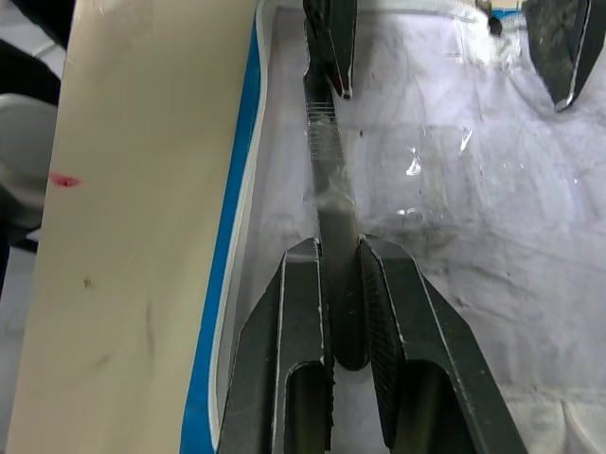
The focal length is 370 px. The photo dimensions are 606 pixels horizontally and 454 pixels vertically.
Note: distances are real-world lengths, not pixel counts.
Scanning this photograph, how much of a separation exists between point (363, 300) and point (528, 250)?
1.92 inches

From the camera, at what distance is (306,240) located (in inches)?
3.91

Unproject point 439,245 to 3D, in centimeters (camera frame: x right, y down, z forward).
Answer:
(3.9, 0.6, 10.4)

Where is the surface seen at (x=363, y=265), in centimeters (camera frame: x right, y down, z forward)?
(1.6, 1.1, 9.8)

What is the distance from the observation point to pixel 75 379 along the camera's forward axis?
0.313 feet

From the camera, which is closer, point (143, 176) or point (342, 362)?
point (342, 362)

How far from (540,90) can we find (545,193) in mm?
40

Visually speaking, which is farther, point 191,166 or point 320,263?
point 191,166

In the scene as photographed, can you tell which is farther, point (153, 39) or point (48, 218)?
point (153, 39)

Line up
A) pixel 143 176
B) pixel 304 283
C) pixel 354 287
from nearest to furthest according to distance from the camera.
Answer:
1. pixel 304 283
2. pixel 354 287
3. pixel 143 176

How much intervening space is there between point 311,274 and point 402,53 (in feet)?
0.309

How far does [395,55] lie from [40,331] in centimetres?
14.0

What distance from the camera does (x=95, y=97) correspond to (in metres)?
0.130

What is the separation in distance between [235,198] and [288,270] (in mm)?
39

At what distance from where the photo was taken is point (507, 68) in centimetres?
12.7

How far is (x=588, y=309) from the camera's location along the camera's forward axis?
3.72 inches

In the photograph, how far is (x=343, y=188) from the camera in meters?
0.110

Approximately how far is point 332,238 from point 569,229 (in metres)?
0.067

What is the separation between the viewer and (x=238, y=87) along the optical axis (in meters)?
0.131

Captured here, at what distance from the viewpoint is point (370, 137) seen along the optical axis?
117 millimetres

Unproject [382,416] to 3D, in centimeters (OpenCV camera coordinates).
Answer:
(1.5, 3.7, 7.0)

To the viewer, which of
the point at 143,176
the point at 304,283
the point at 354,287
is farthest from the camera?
the point at 143,176

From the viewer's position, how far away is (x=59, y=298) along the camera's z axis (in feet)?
0.339
